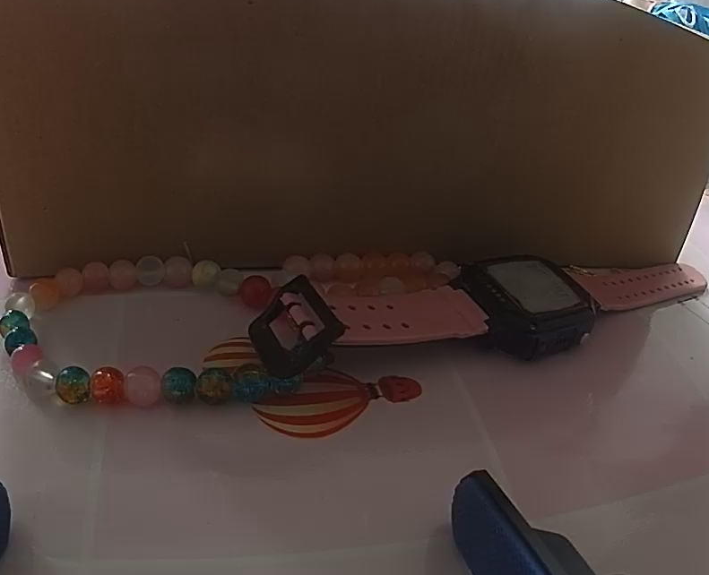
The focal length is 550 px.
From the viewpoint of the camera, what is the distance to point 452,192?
222 millimetres

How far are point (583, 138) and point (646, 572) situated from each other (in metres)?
0.170

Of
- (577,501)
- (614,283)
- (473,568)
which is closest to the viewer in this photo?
(473,568)

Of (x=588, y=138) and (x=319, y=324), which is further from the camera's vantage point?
(x=588, y=138)

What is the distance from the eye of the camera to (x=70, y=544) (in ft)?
0.371

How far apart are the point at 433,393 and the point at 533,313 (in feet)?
0.172

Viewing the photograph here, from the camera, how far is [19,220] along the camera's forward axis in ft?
0.595

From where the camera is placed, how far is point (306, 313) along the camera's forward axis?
0.169m

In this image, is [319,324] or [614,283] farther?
[614,283]

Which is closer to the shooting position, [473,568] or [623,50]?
[473,568]

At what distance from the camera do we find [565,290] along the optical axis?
22.3 centimetres

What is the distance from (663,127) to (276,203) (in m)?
0.189

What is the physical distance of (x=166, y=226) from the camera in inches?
7.87

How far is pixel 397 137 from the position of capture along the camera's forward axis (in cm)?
20.1

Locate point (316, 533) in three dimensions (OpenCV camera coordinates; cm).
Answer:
(-0.8, 6.3, 13.3)

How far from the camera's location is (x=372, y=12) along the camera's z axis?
0.169m

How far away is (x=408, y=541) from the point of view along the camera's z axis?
135 millimetres

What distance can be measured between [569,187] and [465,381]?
0.350 ft

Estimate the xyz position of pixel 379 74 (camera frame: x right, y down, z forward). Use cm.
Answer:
(1.1, -7.4, 18.4)

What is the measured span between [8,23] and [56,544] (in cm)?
15.9

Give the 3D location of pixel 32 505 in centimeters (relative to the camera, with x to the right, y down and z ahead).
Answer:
(-8.3, 5.8, 11.9)

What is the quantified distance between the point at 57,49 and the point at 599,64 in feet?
0.667

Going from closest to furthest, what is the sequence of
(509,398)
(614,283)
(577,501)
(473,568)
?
1. (473,568)
2. (577,501)
3. (509,398)
4. (614,283)
